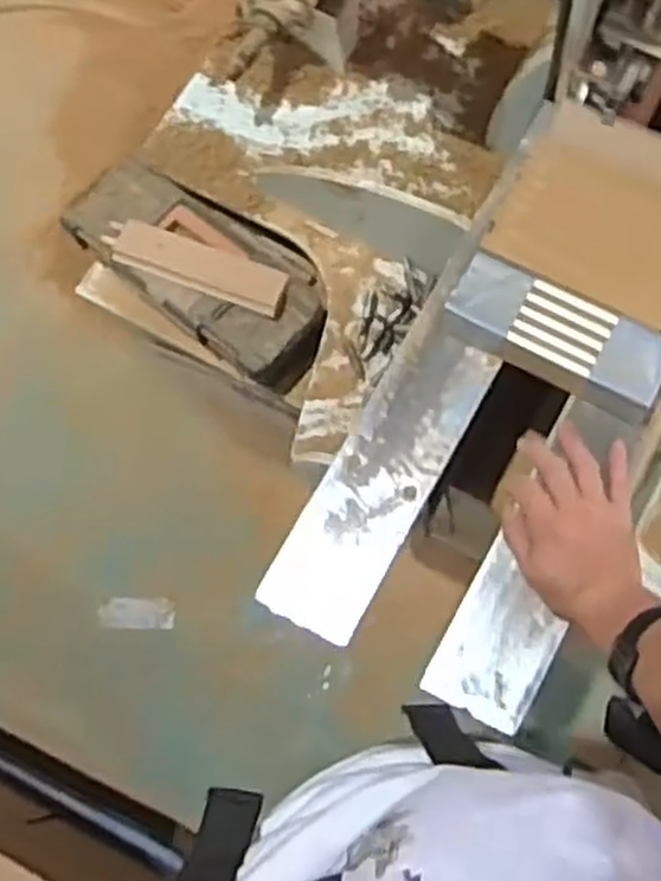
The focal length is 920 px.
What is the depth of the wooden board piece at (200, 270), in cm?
91.4
